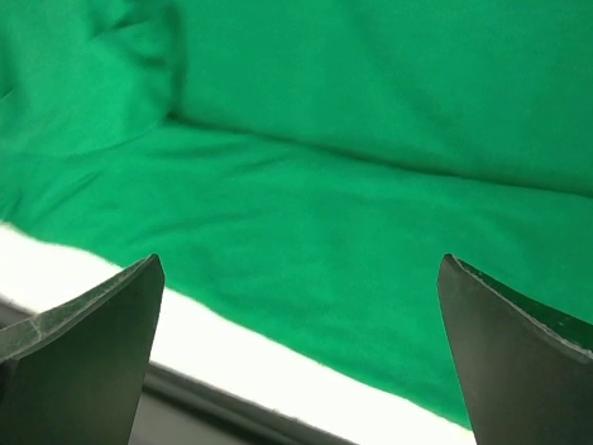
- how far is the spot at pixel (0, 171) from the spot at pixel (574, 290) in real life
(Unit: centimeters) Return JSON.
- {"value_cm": 43.6}
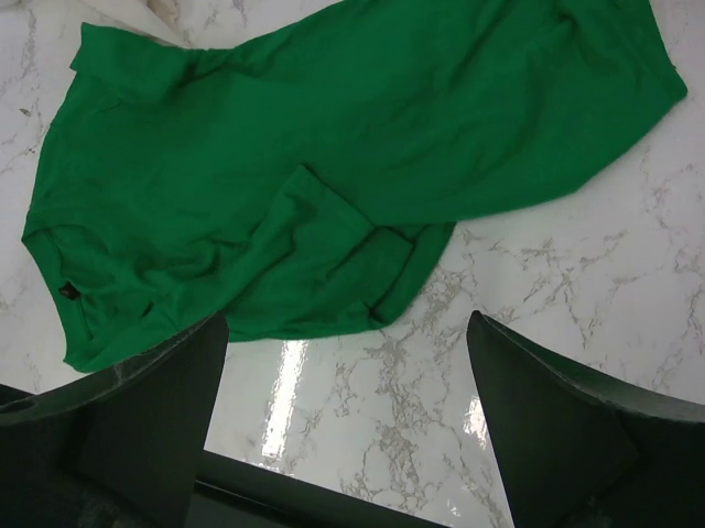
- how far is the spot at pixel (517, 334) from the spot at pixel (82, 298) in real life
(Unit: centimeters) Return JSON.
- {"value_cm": 41.9}
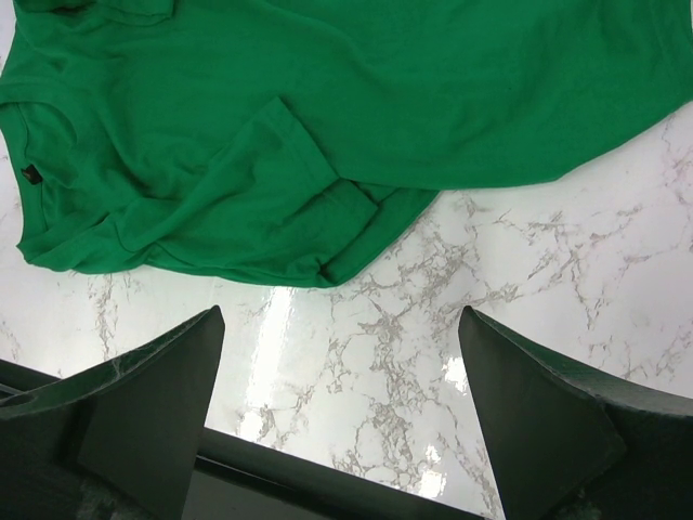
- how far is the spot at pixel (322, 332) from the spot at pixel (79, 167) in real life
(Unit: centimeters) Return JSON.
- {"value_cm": 26.4}
